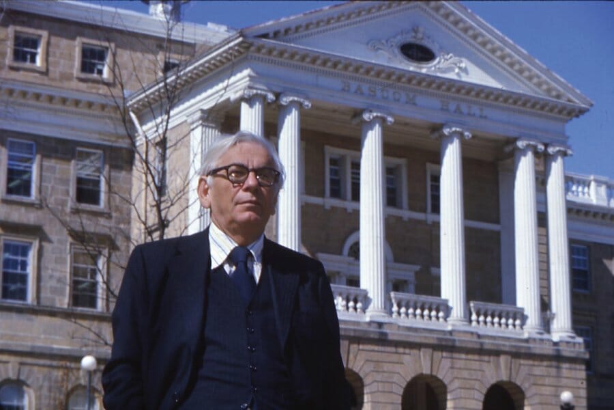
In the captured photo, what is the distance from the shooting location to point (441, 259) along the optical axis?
40.8 m

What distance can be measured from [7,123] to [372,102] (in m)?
11.5

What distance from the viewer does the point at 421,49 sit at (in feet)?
137

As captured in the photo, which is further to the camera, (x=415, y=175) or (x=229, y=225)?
(x=415, y=175)

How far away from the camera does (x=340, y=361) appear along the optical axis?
6.43 metres

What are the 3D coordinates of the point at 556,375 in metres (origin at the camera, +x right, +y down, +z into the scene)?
(7.96, 5.43, 41.53)

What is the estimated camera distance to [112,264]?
1660 inches

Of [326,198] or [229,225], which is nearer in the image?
[229,225]

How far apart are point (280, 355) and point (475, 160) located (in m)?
39.6

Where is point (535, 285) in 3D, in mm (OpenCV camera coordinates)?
(7306, 2588, 41656)

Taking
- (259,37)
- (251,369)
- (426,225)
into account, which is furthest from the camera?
(426,225)

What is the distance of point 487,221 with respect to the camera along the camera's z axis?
4541 centimetres

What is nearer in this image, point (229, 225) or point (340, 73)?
point (229, 225)

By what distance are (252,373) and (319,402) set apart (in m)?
0.41

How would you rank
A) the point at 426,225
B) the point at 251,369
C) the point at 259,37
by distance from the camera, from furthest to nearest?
the point at 426,225, the point at 259,37, the point at 251,369

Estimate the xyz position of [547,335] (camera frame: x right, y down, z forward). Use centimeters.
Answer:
(770, 416, 4166)

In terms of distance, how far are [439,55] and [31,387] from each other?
16438 millimetres

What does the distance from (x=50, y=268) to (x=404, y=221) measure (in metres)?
11.8

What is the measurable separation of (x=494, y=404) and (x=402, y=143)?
924 cm

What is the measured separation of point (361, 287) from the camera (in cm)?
3884

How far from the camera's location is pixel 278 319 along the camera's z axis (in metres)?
6.25

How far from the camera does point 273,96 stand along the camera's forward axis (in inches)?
1496

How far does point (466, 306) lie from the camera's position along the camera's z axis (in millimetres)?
40969
